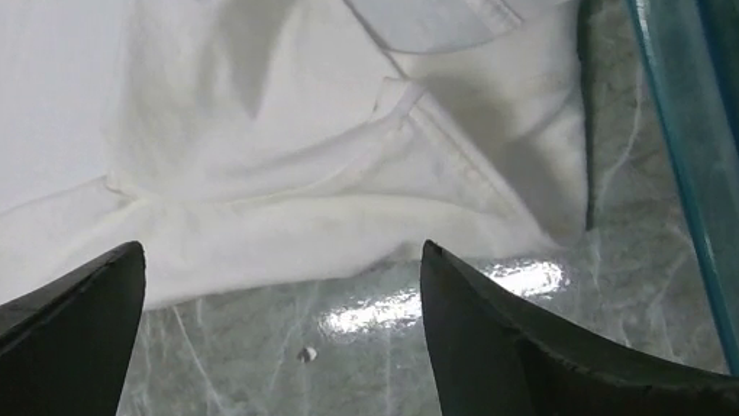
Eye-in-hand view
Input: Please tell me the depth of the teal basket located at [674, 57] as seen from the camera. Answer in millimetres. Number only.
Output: 195
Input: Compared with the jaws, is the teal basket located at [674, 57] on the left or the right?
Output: right
